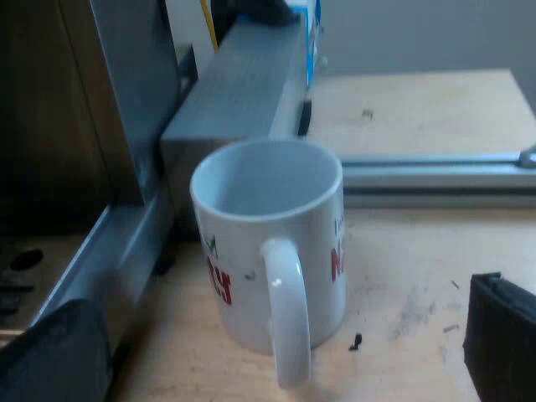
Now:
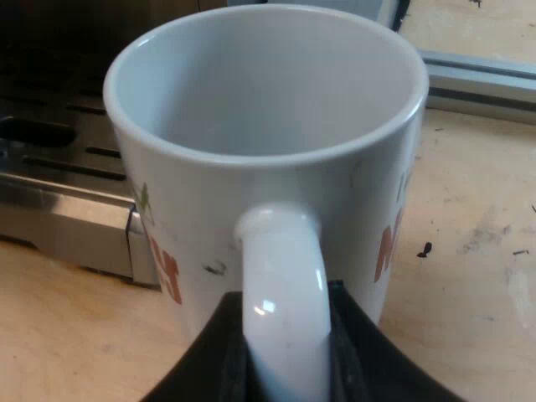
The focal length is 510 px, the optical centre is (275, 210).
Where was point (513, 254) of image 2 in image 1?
[444, 331]
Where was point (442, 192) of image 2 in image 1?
[363, 282]
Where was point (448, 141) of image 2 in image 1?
[361, 234]
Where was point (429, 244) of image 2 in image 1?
[359, 335]
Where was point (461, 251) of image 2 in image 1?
[391, 337]
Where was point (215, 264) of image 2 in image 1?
moved
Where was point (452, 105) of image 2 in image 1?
[358, 201]
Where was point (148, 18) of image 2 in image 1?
[43, 152]
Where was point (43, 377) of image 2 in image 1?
out of view
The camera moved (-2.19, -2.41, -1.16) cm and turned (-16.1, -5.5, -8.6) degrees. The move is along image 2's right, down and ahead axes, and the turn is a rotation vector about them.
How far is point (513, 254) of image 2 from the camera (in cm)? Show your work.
In image 1: (444, 331)
Lens distortion: small
Corrected for the turn = (444, 331) rotated by (16.1, 5.5, 8.6) degrees = (484, 215)
Shift in y = 215 − 254 = -39 px
Pixels from centre = 215 − 210 = 5 px
Depth = (focal length × move down − pixels from centre × move ahead) ÷ shift = (510 × (-2.41) − 5 × (-1.16)) ÷ (-39) = (-1229.1 − (-5.8)) ÷ (-39) = -1223.3 ÷ (-39) = 31.4 cm
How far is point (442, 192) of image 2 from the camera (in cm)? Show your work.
In image 1: (363, 282)
Lens distortion: small
Corrected for the turn = (363, 282) rotated by (16.1, 5.5, 8.6) degrees = (413, 155)
Shift in y = 155 − 192 = -37 px
Pixels from centre = 155 − 210 = -55 px
Depth = (focal length × move down − pixels from centre × move ahead) ÷ shift = (510 × (-2.41) − (-55) × (-1.16)) ÷ (-37) = (-1229.1 − 63.8) ÷ (-37) = -1292.9 ÷ (-37) = 34.9 cm
